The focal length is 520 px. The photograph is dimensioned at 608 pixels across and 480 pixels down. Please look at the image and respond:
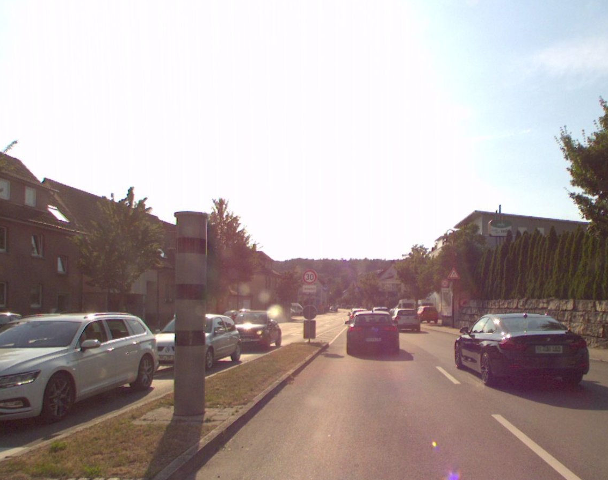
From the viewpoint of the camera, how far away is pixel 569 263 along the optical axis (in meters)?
21.1

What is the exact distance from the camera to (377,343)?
16.0m

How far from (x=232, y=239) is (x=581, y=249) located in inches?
1265

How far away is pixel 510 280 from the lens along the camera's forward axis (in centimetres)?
2714

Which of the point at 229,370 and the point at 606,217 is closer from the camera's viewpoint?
the point at 229,370

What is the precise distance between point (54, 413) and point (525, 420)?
626cm

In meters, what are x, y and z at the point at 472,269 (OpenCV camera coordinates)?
(11.73, 1.99, 35.00)

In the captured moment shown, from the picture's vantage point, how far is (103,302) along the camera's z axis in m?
36.2

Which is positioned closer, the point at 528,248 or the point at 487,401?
the point at 487,401

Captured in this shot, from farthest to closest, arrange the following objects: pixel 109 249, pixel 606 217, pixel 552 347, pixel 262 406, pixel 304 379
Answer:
pixel 109 249 → pixel 606 217 → pixel 304 379 → pixel 552 347 → pixel 262 406

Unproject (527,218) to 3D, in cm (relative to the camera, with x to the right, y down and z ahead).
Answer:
(2420, -228, 5434)

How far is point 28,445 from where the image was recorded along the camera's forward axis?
241 inches

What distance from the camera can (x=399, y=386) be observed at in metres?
9.59

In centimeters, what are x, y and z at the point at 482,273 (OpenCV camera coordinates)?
(1139, 210, 3196)

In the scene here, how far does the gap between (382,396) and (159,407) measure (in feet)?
11.7

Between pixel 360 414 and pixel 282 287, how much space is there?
217ft

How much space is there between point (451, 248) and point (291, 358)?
81.4 feet

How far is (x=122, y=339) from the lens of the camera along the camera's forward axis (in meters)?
9.99

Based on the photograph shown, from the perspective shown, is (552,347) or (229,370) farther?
(229,370)

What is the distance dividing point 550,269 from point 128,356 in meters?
19.5

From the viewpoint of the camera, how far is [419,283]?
1940 inches

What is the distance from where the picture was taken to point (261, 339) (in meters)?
19.3

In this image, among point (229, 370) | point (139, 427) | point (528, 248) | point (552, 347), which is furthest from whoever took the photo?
point (528, 248)
